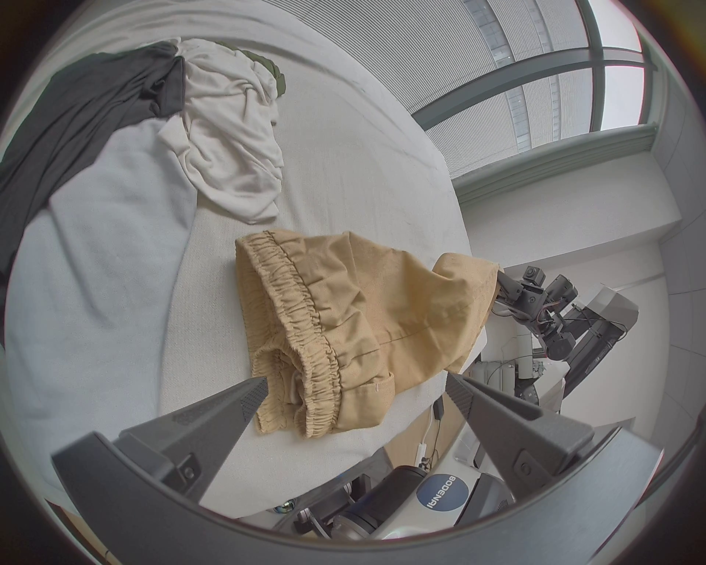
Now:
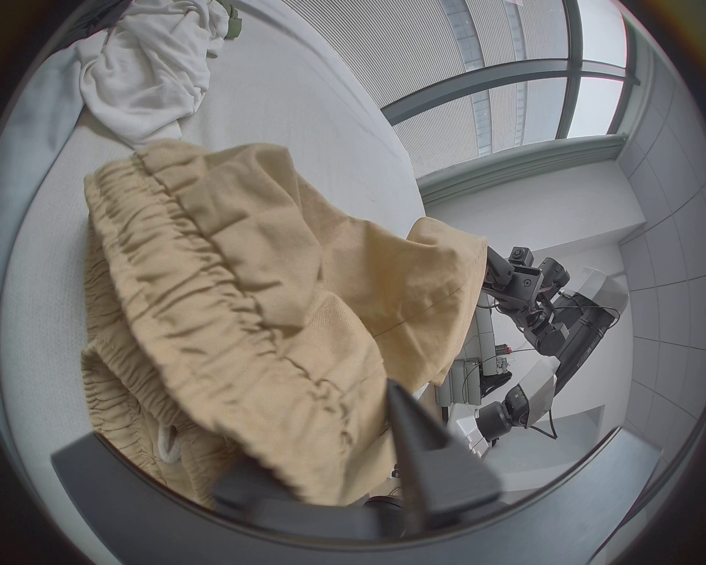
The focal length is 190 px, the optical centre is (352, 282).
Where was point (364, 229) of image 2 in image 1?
[402, 258]
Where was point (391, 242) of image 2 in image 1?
[422, 271]
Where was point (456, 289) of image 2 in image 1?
[464, 306]
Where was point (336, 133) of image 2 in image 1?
[376, 168]
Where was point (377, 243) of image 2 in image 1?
[412, 271]
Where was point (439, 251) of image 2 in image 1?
[454, 281]
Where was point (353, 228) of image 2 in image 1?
[395, 257]
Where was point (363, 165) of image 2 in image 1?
[400, 191]
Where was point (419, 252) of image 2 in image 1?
[440, 281]
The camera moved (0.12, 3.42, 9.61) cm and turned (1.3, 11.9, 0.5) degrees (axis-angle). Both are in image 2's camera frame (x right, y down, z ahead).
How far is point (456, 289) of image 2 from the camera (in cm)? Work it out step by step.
In image 1: (464, 306)
Lens distortion: too large to triangulate
Depth by eye ~ 15.7 cm
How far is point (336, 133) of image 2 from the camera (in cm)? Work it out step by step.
In image 1: (376, 168)
Lens distortion: too large to triangulate
Depth by eye ~ 30.7 cm
